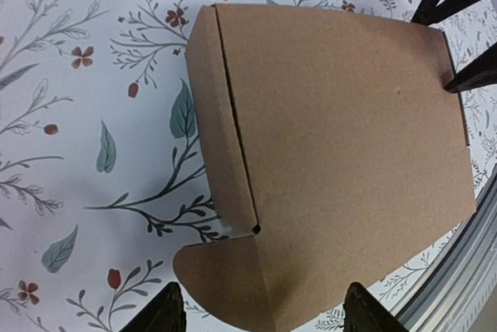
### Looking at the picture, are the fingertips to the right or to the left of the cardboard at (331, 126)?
Left.

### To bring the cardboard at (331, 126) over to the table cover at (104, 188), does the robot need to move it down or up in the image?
Down.

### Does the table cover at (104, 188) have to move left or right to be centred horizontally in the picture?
Right.

